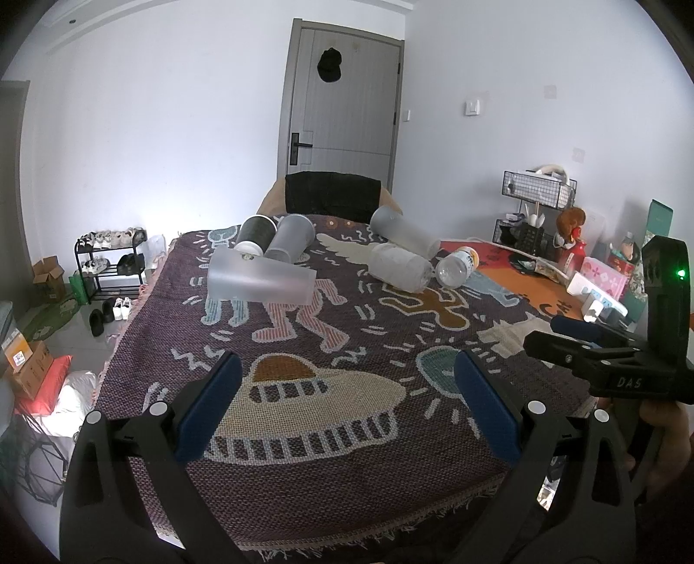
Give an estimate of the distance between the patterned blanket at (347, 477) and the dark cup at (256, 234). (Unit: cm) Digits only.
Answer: 44.2
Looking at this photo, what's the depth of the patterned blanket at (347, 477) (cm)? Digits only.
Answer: 16.9
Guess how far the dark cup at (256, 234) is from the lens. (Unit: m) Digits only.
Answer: 0.494
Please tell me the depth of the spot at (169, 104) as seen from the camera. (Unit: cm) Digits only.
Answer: 124.6
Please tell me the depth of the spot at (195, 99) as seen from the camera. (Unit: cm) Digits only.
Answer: 130.8
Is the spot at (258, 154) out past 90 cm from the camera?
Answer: yes
